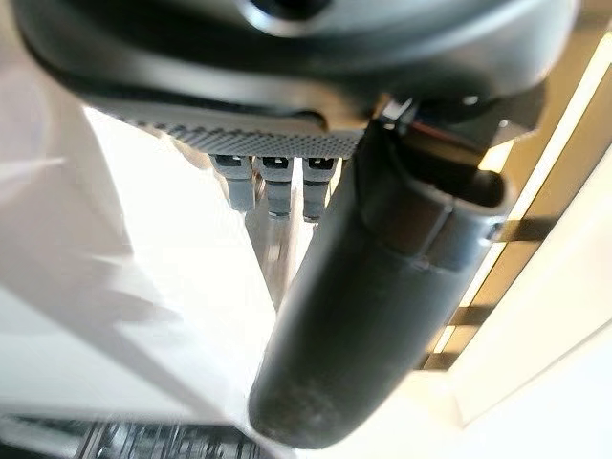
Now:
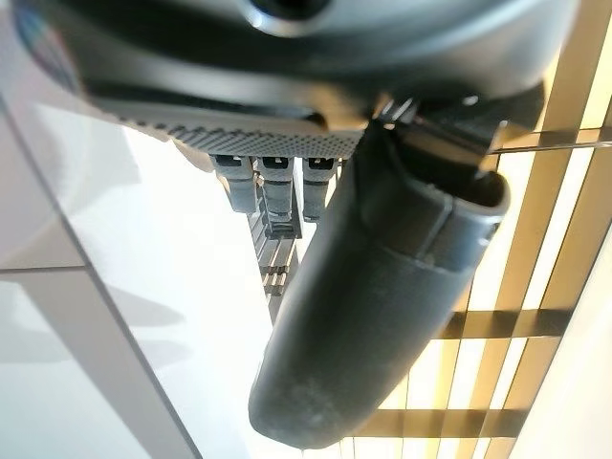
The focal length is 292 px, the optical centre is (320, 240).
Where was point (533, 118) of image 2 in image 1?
on the gripper
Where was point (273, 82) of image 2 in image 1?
on the gripper
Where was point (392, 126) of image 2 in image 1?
on the gripper
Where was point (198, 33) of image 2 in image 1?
on the gripper
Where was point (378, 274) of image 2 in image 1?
on the gripper
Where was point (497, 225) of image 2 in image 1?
on the gripper
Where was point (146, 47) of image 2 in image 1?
on the gripper
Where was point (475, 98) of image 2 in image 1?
on the gripper
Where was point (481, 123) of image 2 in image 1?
on the gripper
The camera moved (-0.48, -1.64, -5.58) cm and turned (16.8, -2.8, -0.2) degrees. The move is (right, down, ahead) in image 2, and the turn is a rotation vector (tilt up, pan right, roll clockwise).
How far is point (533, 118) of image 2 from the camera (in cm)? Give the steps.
In image 1: it moves with the camera, so can't triangulate
Estimated depth ≈ 5.0 cm
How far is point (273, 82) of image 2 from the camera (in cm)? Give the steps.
In image 1: it moves with the camera, so can't triangulate
Estimated depth ≈ 4.8 cm
